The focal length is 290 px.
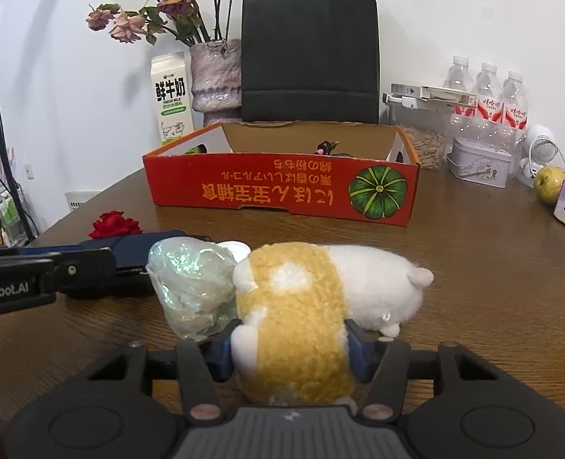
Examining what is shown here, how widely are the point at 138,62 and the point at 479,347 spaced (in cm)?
92.5

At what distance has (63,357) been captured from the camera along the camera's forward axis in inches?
6.28

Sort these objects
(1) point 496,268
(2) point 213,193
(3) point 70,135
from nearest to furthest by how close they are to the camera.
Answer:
(1) point 496,268
(2) point 213,193
(3) point 70,135

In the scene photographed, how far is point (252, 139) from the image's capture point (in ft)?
1.72

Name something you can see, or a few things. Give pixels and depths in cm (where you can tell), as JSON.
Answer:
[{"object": "shiny plastic bag", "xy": [193, 284], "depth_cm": 16.0}, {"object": "plush toy", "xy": [316, 300], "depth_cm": 12.4}, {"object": "clear tub", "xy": [424, 146]}]

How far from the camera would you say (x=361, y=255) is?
6.22 inches

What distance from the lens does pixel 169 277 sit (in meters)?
0.16

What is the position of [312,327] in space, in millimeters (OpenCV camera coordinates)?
(12, 38, 110)

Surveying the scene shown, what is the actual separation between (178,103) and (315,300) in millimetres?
539

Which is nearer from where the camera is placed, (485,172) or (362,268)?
(362,268)

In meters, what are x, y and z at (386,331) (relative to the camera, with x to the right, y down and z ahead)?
(0.057, 0.056, 0.148)

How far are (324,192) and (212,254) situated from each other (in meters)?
0.16

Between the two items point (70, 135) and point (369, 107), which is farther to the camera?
point (70, 135)

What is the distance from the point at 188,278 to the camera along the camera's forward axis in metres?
0.16

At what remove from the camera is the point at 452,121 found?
45.3 centimetres

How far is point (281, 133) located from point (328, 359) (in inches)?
18.12

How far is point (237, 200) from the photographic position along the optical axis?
0.34 metres

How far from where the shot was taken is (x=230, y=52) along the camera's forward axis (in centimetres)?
48.5
